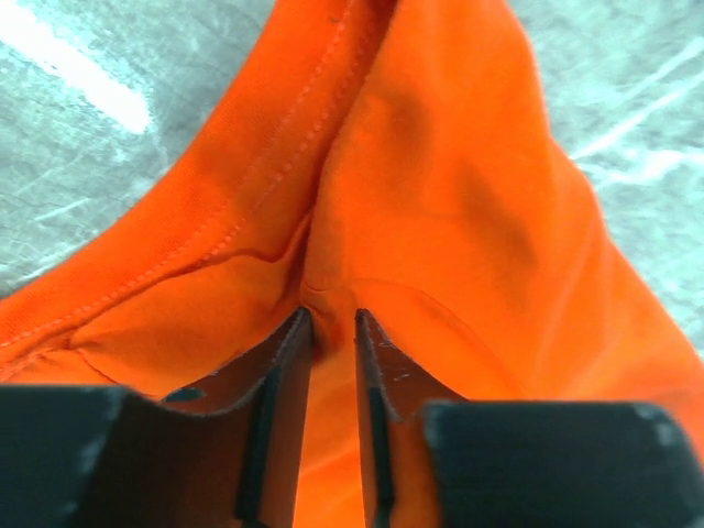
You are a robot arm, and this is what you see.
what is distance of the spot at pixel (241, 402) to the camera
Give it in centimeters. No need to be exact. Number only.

7

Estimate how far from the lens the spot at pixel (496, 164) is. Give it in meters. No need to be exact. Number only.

0.15

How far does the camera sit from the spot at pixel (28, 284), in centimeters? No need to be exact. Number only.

14

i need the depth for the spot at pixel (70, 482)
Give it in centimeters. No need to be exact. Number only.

3

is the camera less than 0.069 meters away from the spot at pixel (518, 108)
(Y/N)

N.

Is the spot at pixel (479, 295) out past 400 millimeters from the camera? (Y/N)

N.

